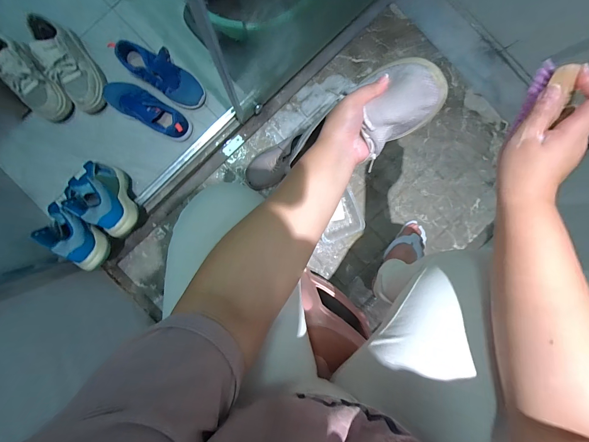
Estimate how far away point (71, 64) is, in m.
0.766
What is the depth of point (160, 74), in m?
0.769
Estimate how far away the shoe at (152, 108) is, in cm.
82.8
